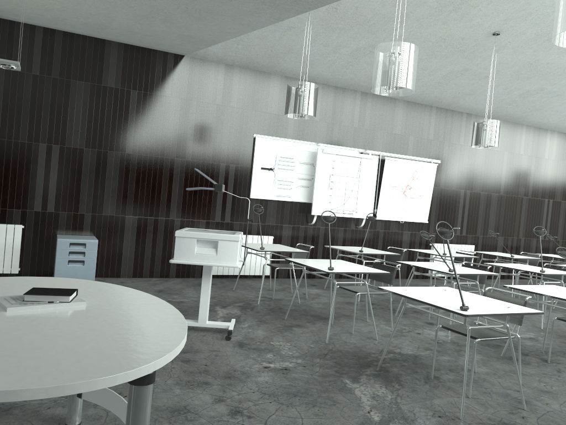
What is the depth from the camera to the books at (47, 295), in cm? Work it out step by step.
Opposite edges: (23, 294), (76, 295)
True span across the line of sight ~ 22.4 cm
Span in pixels = sqrt((76 - 23)**2 + (295 - 294)**2) = 53 px
Focal length ~ 490 px
Distance from the camera = focal length * true span / span in pixels = 490 * 22.4 / 53 = 207.1 cm
